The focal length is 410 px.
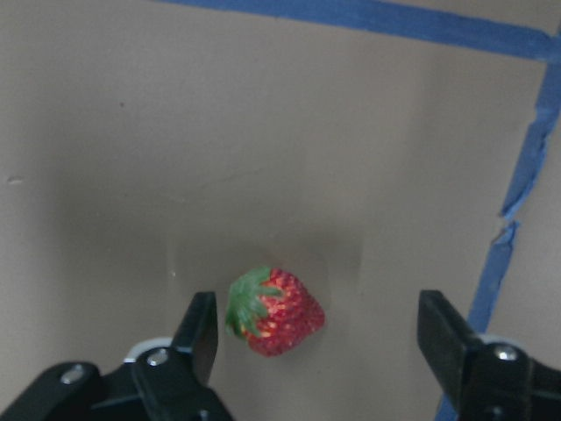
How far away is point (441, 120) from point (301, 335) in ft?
0.304

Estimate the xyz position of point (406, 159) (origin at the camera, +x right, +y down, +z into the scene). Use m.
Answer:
(0.044, -0.018, 0.150)

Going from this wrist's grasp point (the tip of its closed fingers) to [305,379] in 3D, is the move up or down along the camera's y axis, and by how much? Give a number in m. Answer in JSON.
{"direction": "down", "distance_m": 0.036}

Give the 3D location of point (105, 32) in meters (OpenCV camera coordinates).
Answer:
(-0.061, -0.059, 0.136)

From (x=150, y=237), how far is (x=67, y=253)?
0.110ft

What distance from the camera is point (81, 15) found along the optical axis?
0.135m

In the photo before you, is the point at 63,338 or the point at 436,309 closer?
the point at 436,309

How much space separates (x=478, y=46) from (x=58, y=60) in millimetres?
143

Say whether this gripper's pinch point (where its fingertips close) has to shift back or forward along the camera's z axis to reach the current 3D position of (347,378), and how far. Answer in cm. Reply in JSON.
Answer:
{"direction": "forward", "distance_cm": 2.0}

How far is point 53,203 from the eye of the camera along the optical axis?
0.154 m

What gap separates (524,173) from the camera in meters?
0.153

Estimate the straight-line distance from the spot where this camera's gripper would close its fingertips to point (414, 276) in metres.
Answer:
0.041

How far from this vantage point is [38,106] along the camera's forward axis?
0.143 m

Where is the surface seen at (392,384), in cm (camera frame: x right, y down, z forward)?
(4.6, 7.7, 18.0)

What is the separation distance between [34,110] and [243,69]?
75 mm

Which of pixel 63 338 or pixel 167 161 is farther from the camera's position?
pixel 63 338

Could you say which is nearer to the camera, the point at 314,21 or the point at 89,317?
the point at 314,21

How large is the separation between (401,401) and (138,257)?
131 mm

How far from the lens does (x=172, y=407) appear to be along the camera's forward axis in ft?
0.260

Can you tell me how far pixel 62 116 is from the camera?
0.144 meters

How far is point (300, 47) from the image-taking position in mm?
139

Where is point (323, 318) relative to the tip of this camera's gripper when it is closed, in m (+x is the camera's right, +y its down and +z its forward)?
(0.003, 0.005, 0.003)

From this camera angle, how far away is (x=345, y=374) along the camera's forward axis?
179 mm

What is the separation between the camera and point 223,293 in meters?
0.166

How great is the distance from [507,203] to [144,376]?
139 millimetres
